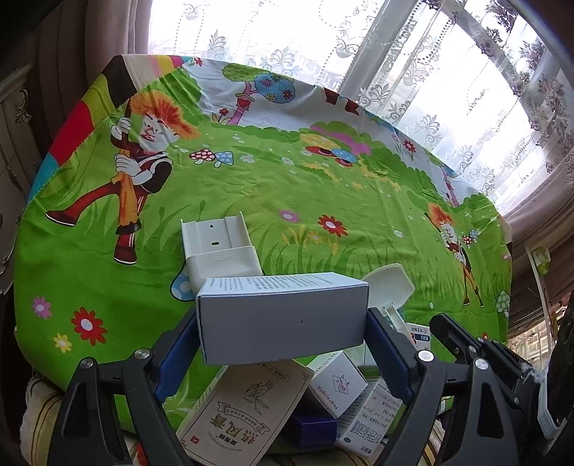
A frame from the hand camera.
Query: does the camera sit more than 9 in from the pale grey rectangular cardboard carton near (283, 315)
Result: no
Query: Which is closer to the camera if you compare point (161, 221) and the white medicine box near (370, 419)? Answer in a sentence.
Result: Of the two, point (161, 221) and the white medicine box near (370, 419), the one nearest the camera is the white medicine box near (370, 419).
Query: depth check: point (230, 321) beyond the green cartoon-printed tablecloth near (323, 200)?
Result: no
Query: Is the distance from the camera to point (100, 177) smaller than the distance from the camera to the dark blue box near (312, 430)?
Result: no
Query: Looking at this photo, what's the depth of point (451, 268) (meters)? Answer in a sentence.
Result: The estimated depth of point (451, 268) from the camera is 0.327 m.
